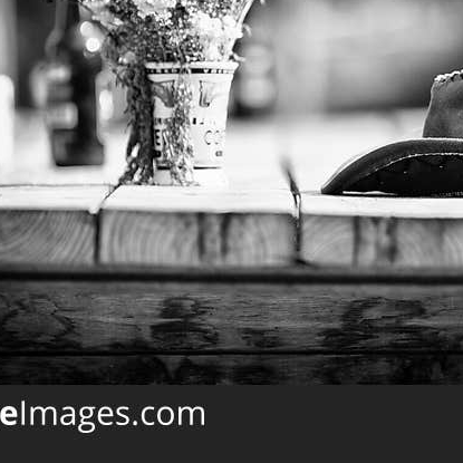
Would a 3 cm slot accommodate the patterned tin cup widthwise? No
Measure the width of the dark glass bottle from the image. About 6 cm
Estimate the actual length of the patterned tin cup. About 11 cm
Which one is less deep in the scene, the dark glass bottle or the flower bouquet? The flower bouquet
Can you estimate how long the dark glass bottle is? About 20 cm
